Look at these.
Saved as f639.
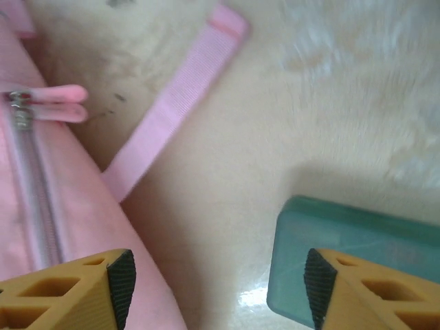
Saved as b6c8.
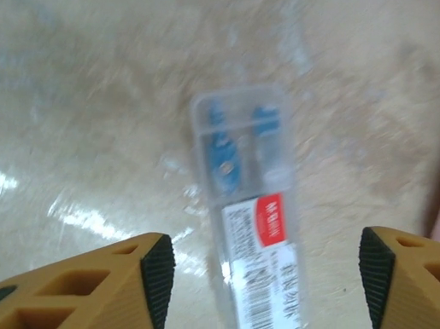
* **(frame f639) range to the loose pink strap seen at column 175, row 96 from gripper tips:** 129 mm.
